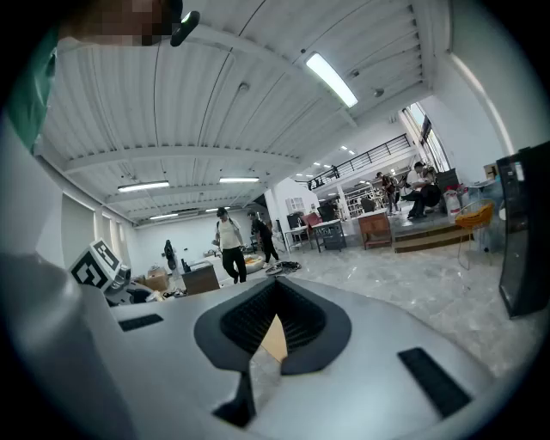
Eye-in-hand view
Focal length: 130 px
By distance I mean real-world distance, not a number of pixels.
Distance from the spot at pixel column 204, row 142 to the spot at pixel column 383, row 262? Tell me briefly. -> About 375 cm, straight-line.
Distance from the spot at pixel column 247, row 143 to the spot at pixel column 282, row 243? Tell me briefly. -> About 356 cm, straight-line.
Distance from the spot at pixel column 343, row 139 to the spot at pixel column 344, row 250? Tell me briefly. -> About 271 cm, straight-line.
What distance is the spot at pixel column 247, row 143 from the camera at? Answer in a sentence. -> It's 249 cm away.
At what distance from the camera does the spot at pixel column 323, row 257 appear? Answer in a sentence. -> Its depth is about 301 cm.
Is the separation between the spot at pixel column 344, row 250 and the camera under 180 cm? -> no
Need depth of the spot at pixel column 204, row 142 from the camera. Answer in a sentence. -> The spot at pixel column 204, row 142 sits about 201 cm away.
